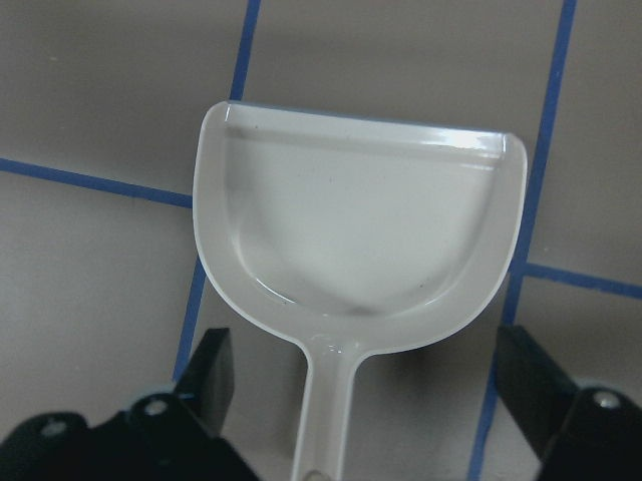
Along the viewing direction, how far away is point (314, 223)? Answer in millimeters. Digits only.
349
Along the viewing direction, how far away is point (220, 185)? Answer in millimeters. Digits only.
349
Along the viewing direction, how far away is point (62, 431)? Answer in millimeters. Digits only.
94
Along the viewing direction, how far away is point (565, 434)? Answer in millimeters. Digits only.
97
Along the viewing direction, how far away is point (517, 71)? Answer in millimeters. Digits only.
373
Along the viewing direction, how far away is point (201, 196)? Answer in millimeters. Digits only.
336
